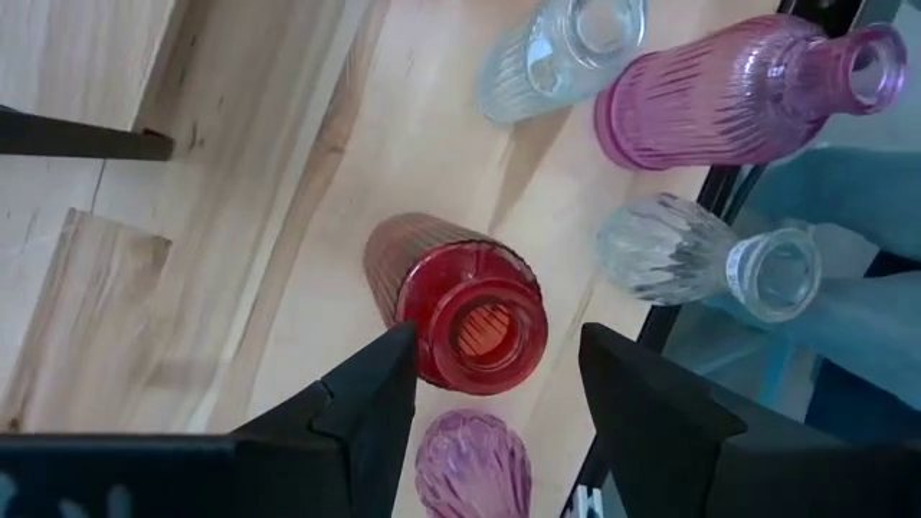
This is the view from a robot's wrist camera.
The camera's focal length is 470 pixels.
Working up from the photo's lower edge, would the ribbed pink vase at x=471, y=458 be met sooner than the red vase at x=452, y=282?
yes
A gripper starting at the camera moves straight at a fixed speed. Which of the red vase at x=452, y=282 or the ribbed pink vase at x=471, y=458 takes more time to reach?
the ribbed pink vase
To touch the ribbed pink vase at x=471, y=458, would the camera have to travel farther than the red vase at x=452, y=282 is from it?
yes
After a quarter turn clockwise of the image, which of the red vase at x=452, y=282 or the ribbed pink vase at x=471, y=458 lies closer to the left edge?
the ribbed pink vase
